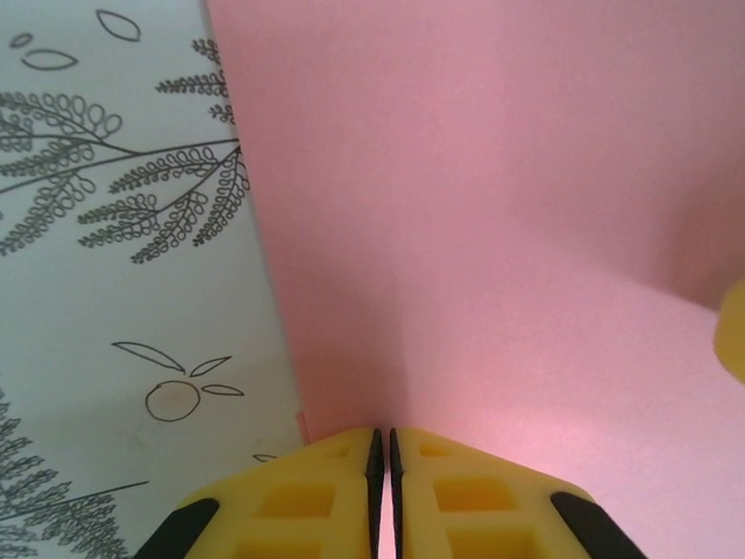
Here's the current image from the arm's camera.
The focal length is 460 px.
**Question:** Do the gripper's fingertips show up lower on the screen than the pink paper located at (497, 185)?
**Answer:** Yes.

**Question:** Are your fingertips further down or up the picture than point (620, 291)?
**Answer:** Down.

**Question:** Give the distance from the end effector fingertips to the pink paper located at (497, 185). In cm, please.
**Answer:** 5.6cm.

